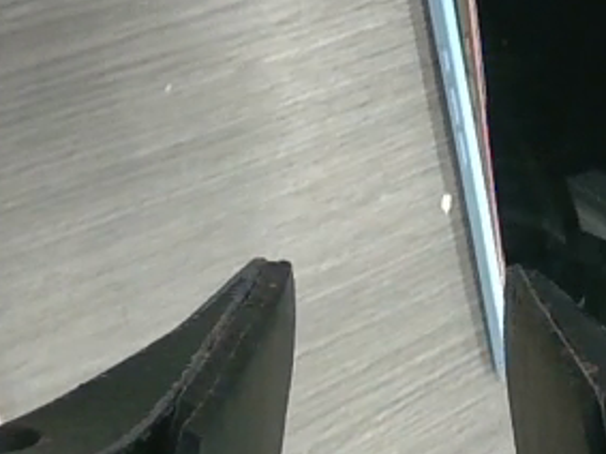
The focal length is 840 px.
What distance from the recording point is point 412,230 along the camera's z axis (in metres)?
0.261

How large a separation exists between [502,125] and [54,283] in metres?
0.131

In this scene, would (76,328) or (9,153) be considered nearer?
(9,153)

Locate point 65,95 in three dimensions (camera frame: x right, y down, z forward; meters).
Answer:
(-0.055, -0.031, 0.206)

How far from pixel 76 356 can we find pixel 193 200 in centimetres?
5.0

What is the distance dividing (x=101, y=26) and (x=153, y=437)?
14.7 centimetres

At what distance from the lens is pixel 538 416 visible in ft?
0.355

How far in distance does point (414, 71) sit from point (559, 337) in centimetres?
15.2

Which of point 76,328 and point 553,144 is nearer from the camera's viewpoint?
point 76,328

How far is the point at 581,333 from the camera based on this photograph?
0.344ft

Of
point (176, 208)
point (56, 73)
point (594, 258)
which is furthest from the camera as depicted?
point (594, 258)

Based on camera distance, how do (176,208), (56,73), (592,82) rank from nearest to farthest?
1. (56,73)
2. (176,208)
3. (592,82)

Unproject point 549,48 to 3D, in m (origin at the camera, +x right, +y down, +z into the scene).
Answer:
(0.073, -0.053, 0.240)

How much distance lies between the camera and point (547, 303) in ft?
0.386

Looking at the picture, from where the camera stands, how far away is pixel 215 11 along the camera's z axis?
21.3 cm

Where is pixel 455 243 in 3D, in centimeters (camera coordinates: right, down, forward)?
(5.0, 0.5, 27.0)

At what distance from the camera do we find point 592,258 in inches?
11.02

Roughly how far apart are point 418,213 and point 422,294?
1.11 inches

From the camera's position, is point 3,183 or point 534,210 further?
point 534,210

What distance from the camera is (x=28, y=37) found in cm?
19.8

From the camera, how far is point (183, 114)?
0.719ft

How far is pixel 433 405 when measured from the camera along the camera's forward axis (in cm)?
28.9

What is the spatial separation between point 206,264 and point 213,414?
0.480ft
